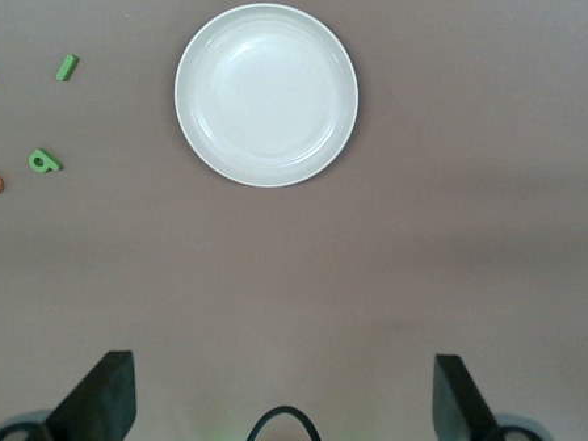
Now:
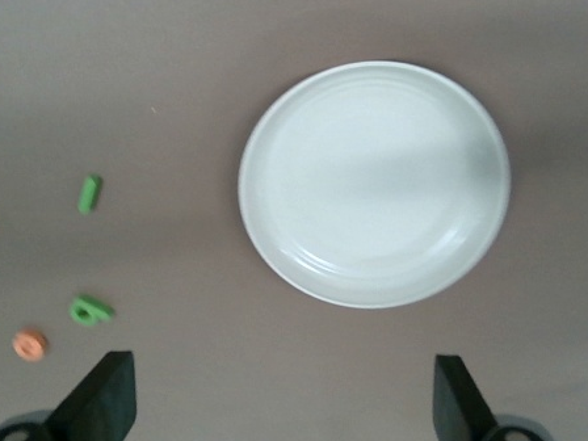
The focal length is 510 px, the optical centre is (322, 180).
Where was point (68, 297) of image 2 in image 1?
[30, 147]
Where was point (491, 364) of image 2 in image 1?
[339, 257]
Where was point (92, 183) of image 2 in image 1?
[71, 60]
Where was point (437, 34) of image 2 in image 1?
[326, 0]
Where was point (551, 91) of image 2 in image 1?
[396, 53]
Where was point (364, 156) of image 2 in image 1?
[266, 75]
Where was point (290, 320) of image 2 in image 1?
[195, 196]
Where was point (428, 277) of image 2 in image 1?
[298, 171]
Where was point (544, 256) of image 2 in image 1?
[383, 174]
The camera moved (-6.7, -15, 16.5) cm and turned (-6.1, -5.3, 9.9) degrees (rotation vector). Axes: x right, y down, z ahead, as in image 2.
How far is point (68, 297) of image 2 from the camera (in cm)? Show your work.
Same point in image 1: (30, 147)
Lens distortion: small
Corrected for the turn = (30, 147) rotated by (6.1, 5.3, -9.9) degrees = (82, 140)
Disparity in y = 140 - 297 = -157 px
Pixels from centre = 140 - 180 = -40 px
Depth = (focal length * move down - pixels from centre * move ahead) / disparity = (510 * (-15) - (-40) * 16.5) / (-157) = (-7650 - (-660)) / (-157) = -6990 / (-157) = 44.5 cm
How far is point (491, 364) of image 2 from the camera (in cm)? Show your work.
Same point in image 1: (339, 257)
Lens distortion: small
Corrected for the turn = (339, 257) rotated by (6.1, 5.3, -9.9) degrees = (394, 195)
Disparity in y = 195 - 364 = -169 px
Pixels from centre = 195 - 180 = 15 px
Depth = (focal length * move down - pixels from centre * move ahead) / disparity = (510 * (-15) - 15 * 16.5) / (-169) = (-7650 - 247.5) / (-169) = -7897.5 / (-169) = 46.7 cm
